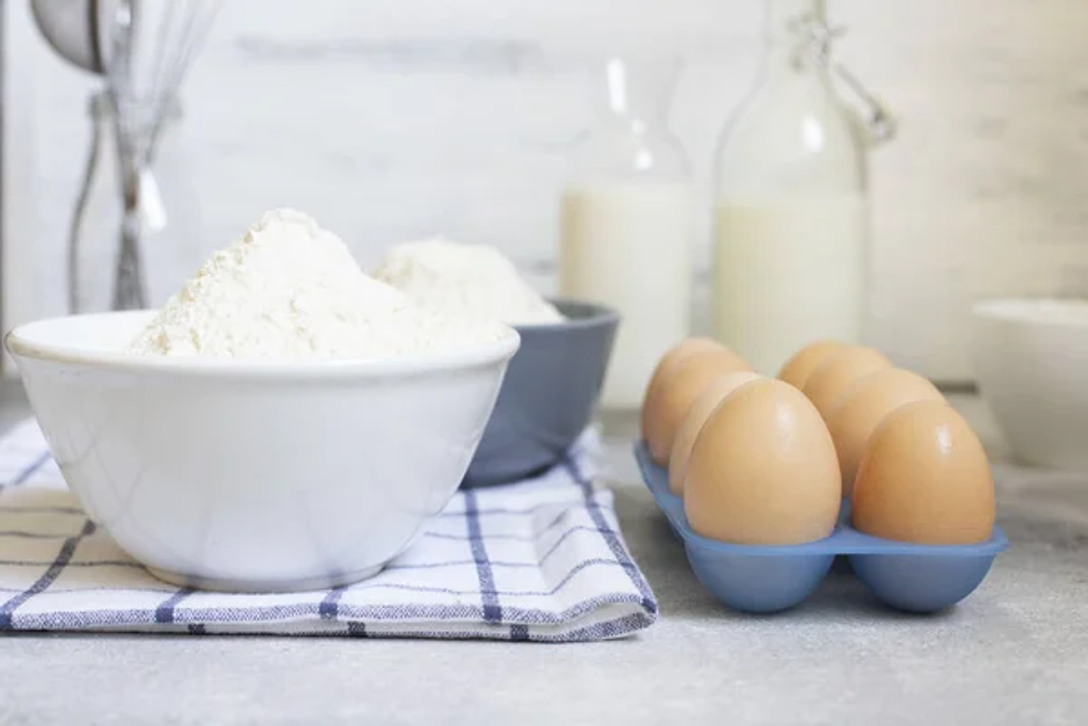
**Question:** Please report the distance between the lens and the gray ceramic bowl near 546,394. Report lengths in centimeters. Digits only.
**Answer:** 69.2

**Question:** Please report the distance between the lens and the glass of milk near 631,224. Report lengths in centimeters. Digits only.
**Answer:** 83.3

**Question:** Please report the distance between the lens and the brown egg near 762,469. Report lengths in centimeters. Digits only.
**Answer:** 54.5

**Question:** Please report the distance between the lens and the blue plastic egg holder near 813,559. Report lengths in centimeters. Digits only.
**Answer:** 54.6

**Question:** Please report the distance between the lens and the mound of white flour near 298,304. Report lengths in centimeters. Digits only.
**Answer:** 55.2

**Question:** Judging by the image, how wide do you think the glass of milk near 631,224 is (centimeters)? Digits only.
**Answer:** 5.7

